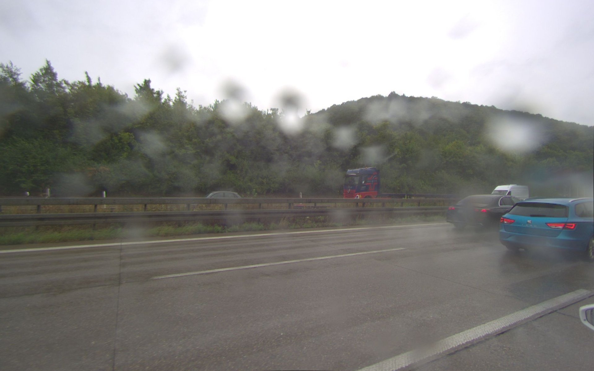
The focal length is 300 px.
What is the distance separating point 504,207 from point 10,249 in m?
11.5

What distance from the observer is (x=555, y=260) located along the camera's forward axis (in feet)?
20.3

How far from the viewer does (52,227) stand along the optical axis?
8.44m

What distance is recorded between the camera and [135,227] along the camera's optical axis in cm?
917

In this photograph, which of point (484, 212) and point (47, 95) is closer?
point (484, 212)

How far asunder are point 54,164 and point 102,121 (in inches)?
272

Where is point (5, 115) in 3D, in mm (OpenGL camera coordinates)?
(-27415, 6468, -28458)

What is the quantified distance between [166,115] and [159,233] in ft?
109

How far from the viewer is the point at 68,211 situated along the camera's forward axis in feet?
27.9

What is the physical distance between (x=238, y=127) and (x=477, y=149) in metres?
50.0

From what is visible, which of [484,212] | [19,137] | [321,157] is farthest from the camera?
[321,157]

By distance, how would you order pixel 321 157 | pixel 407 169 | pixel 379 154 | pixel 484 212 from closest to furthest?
1. pixel 484 212
2. pixel 321 157
3. pixel 379 154
4. pixel 407 169

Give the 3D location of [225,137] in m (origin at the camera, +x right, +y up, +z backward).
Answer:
(-9.11, 5.92, -37.56)

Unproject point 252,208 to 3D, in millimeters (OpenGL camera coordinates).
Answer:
(-1721, -752, -11333)

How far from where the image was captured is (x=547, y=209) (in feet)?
19.2

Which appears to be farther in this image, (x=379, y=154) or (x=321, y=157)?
(x=379, y=154)

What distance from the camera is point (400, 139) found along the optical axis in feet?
177

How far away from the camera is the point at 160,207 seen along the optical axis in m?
11.1

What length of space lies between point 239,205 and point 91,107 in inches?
1183

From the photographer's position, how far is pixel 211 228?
1022 centimetres

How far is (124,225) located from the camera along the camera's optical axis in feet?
31.9

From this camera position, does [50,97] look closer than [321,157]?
Yes

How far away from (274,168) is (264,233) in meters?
29.2
